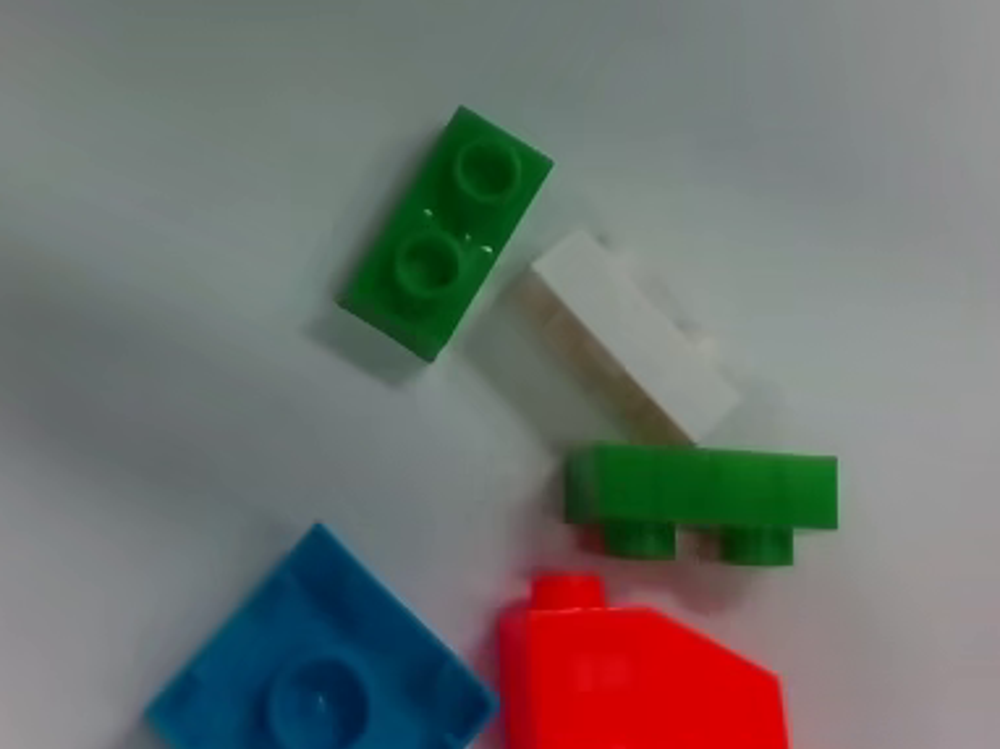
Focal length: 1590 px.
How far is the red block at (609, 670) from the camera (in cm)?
19.5
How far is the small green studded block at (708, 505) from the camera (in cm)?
19.5
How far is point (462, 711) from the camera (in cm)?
19.6
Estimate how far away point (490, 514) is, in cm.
21.1
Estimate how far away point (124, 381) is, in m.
0.210
